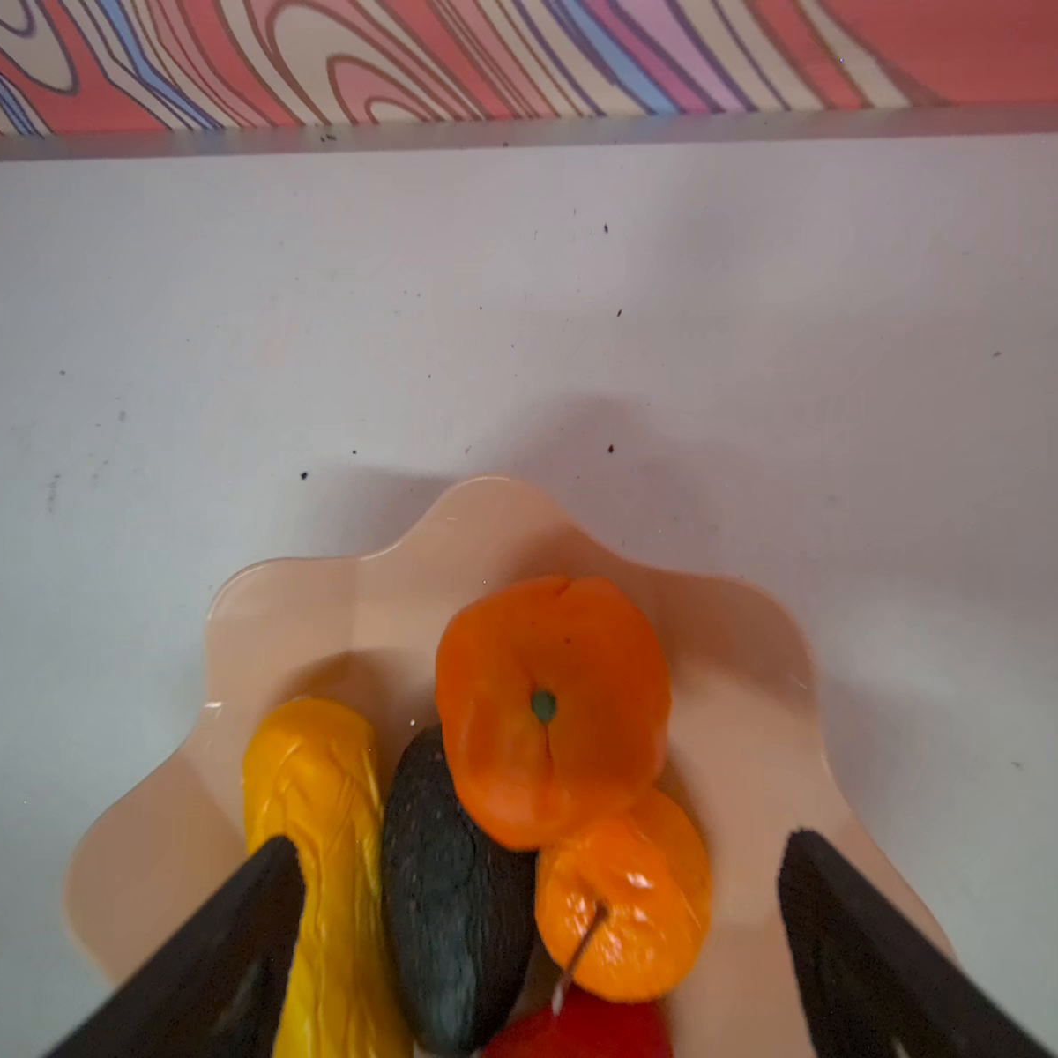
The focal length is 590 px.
**Question:** To slide the small orange at (634, 865) toward the yellow elongated fruit at (311, 780), which way should I push it, left or right, from the camera's view?
**Answer:** left

**Question:** Reading the picture downward from its upper edge, which comes last, the large orange at (552, 663) or the small orange at (634, 865)?
**Answer:** the small orange

**Question:** If this photo were flipped top-to-bottom, would the yellow elongated fruit at (311, 780) be to the right or left of the small orange at (634, 865)?
**Answer:** left

